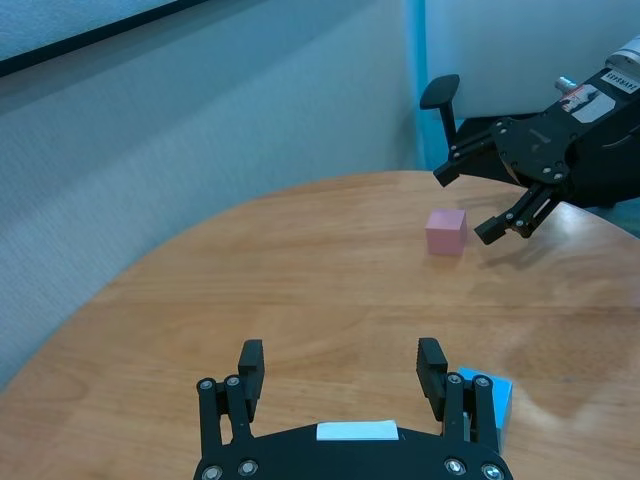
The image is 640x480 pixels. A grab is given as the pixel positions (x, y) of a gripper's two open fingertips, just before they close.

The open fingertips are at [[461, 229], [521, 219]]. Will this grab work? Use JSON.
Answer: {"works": false, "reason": "finger_hits_object"}

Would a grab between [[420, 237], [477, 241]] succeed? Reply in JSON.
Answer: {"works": true}

